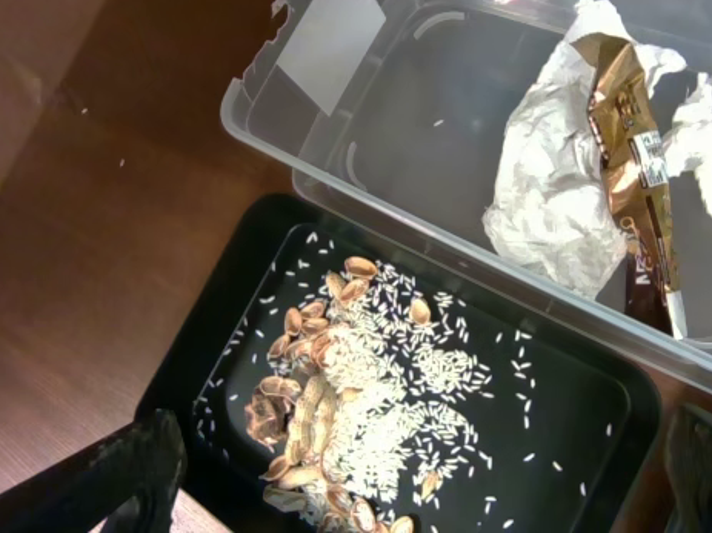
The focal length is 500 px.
sideways alignment to the brown-gold wrapper at (x=620, y=117) = right by 10.4 centimeters
fingertip-to-shallow black tray at (x=597, y=400) lateral offset = right by 9.6 centimeters
the shallow black tray at (x=597, y=400) forward distance from tips along the tool axis = 14.6 centimeters
the brown-gold wrapper at (x=620, y=117) along-axis offset from the jaw tips = 20.6 centimeters
